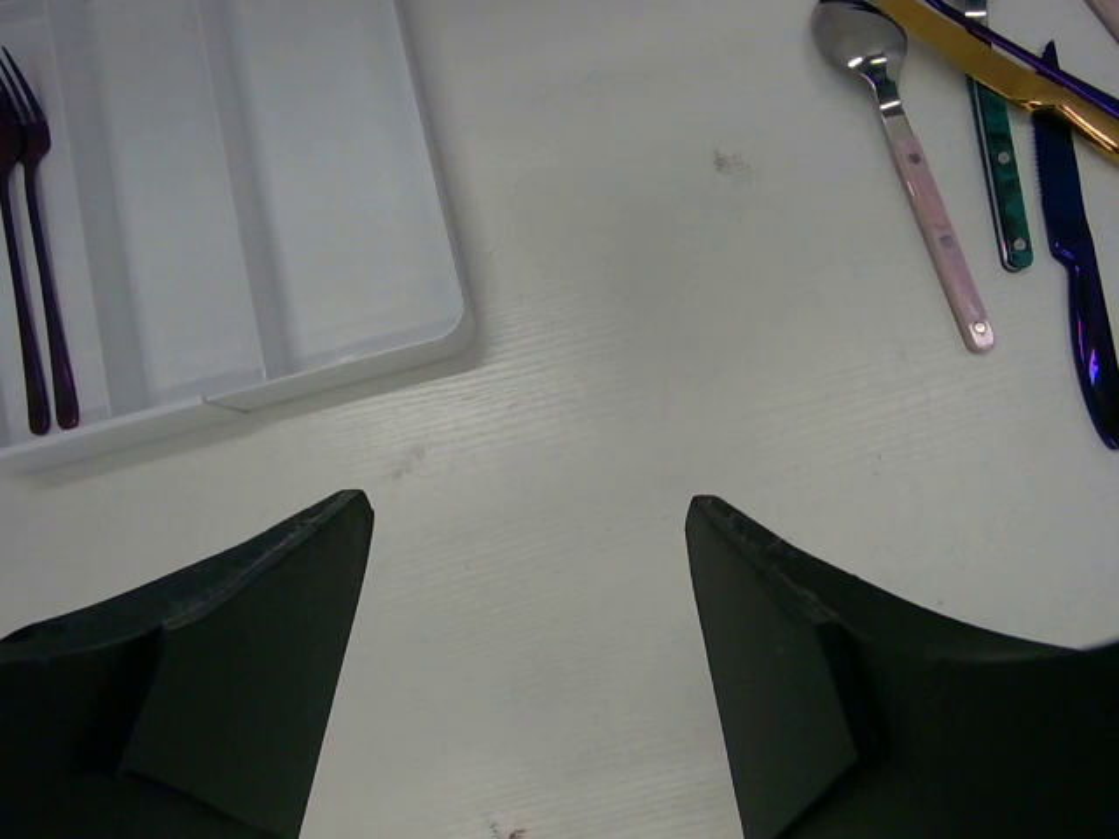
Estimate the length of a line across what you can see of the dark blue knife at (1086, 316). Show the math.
True size ≈ 17.4 cm
Edge pixels: (1044, 112), (1113, 448)
Size in pixels = √((1113 − 1044)² + (448 − 112)²) = 343 px
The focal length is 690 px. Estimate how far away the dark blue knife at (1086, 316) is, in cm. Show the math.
Distance = focal length × true size / size in pixels = 690 × 17.4 / 343 = 35.0 cm
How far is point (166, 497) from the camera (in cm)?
35.8
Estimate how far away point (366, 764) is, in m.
0.333
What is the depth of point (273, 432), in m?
0.358
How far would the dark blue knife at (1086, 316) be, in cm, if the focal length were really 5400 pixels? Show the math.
Distance = focal length × true size / size in pixels = 5400 × 17.4 / 343 = 273.9 cm
